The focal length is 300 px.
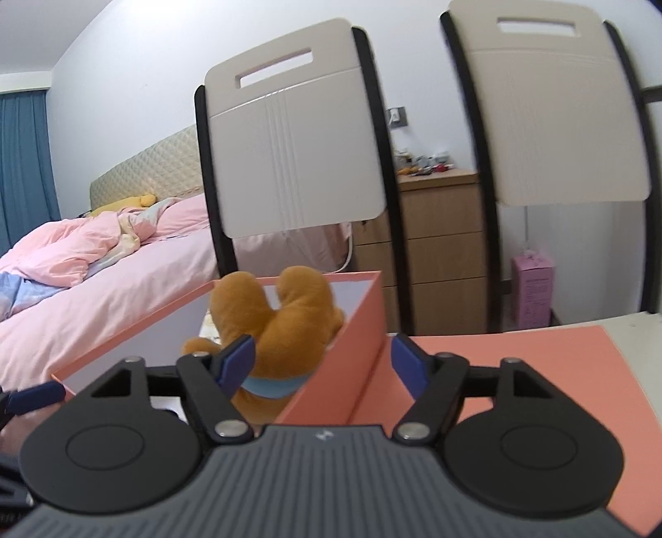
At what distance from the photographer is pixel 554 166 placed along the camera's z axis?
319mm

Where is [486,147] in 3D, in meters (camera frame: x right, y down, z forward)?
(0.219, -0.160, 0.347)

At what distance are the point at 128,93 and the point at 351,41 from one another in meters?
1.94

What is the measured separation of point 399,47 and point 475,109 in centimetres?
102.5

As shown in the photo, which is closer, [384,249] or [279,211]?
[279,211]

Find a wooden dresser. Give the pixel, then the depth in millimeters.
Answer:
(438, 248), 869 millimeters

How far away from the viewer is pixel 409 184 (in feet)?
2.72

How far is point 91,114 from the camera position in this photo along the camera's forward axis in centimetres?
168.1

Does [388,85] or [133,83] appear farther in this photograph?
[133,83]

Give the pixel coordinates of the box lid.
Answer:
[517, 351]

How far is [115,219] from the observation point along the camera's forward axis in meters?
0.93

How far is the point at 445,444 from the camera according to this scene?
5.0cm

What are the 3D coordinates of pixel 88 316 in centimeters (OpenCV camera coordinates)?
(-32.0, 6.8, 33.0)

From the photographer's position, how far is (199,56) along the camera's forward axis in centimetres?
130.9

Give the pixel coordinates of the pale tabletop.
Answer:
(637,331)

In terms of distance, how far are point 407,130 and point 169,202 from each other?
1043 mm

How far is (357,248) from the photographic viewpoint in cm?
94.0

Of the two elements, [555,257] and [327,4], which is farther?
[327,4]

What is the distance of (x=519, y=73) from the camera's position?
0.30m

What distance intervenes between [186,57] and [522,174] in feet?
5.89
